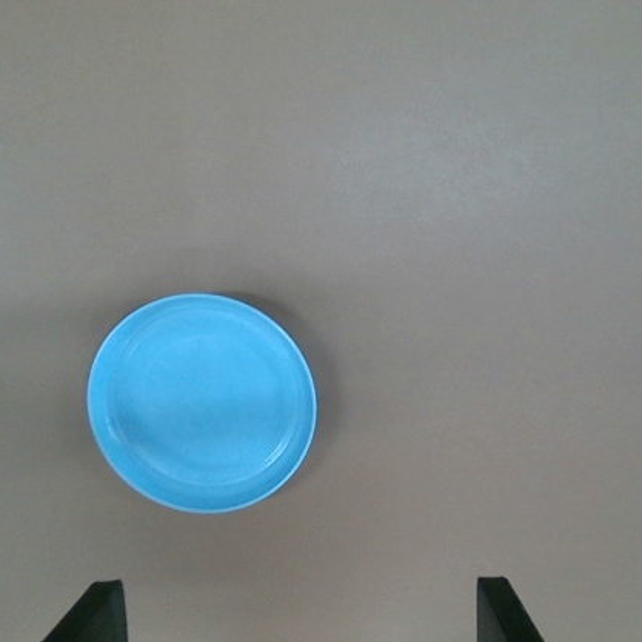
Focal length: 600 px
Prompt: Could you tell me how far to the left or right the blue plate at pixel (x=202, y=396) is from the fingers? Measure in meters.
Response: Maybe 0.110 meters left.

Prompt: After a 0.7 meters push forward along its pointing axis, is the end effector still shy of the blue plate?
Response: no

